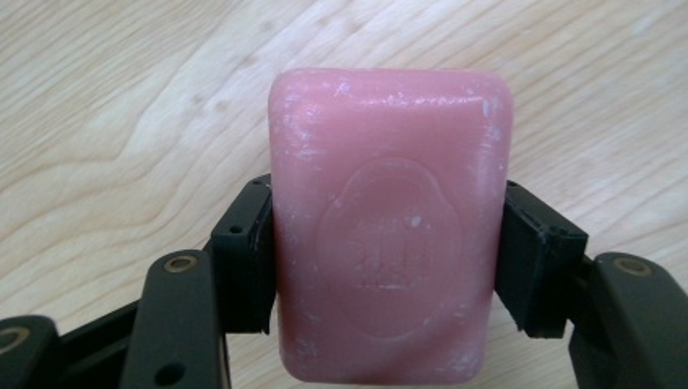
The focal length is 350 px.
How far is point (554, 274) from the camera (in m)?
0.072
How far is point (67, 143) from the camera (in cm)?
11.9
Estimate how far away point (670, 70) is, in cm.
11.1
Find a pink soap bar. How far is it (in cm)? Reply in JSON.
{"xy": [390, 136], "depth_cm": 7.5}
